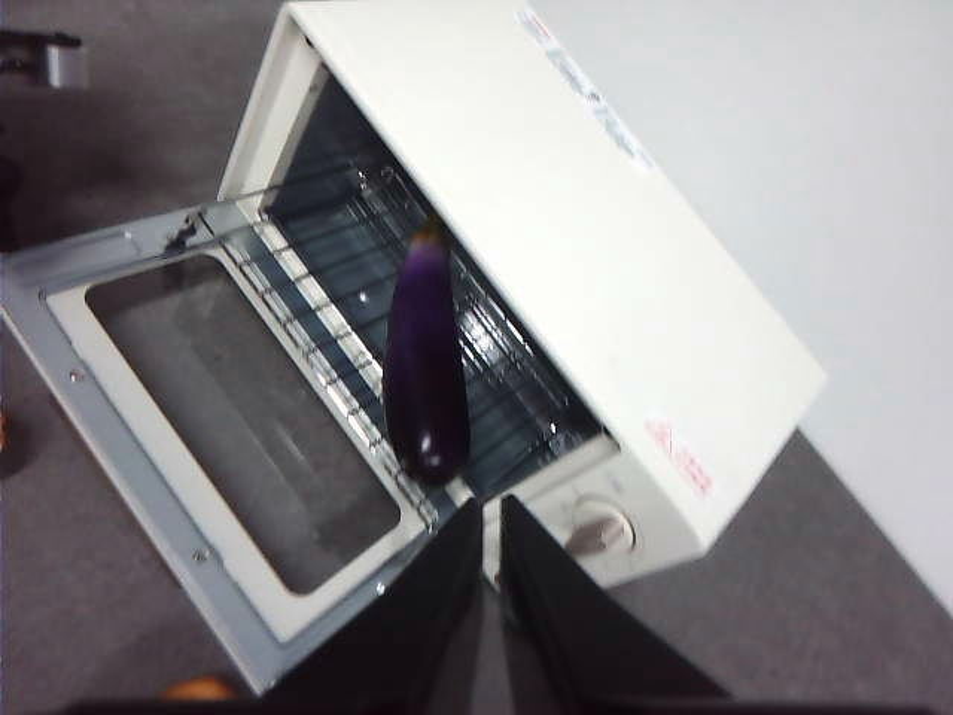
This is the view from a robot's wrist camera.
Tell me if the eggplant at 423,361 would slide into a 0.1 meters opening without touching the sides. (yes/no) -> Yes.
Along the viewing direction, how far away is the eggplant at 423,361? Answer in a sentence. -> The eggplant at 423,361 is at a depth of 0.402 meters.
